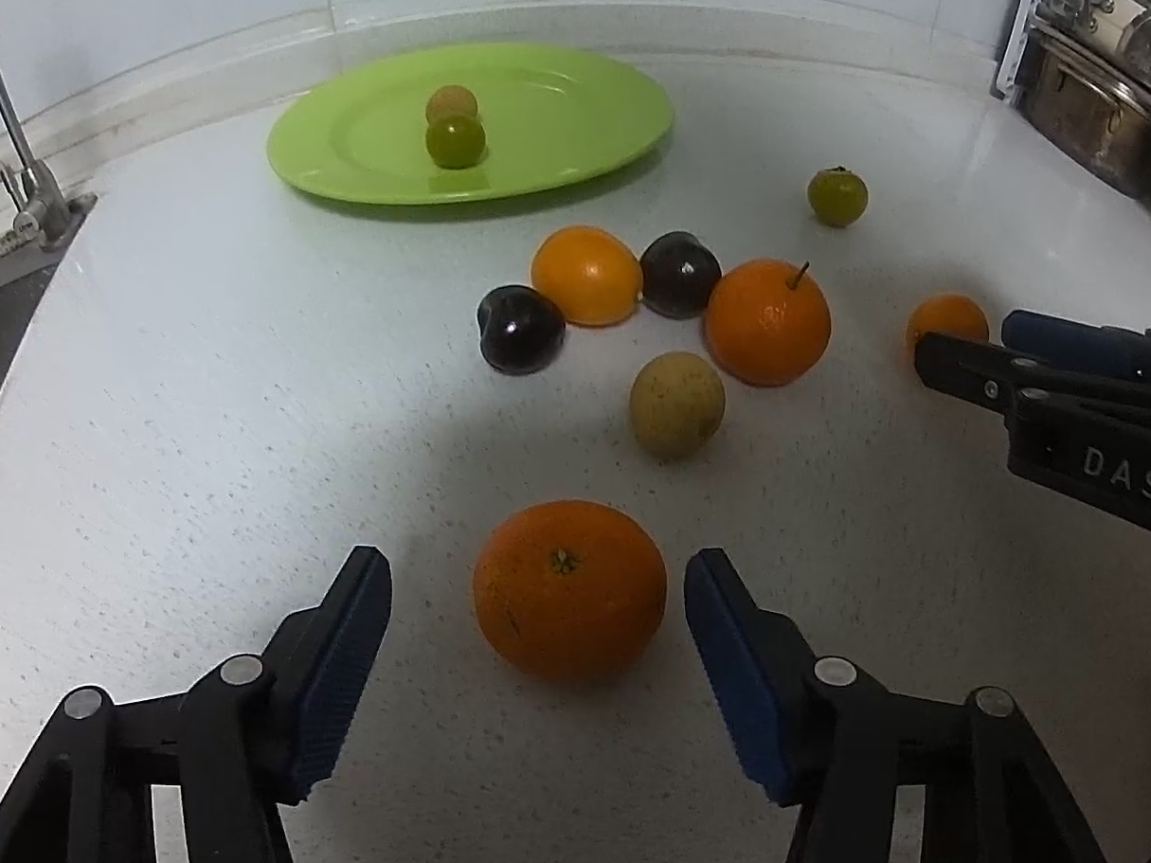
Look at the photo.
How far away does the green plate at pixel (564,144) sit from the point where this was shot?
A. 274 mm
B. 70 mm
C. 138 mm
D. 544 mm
A
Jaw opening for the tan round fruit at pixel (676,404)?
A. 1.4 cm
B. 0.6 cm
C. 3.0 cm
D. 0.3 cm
C
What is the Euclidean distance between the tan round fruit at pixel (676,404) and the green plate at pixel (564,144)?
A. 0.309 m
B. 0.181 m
B
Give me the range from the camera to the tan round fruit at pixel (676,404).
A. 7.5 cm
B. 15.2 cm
B
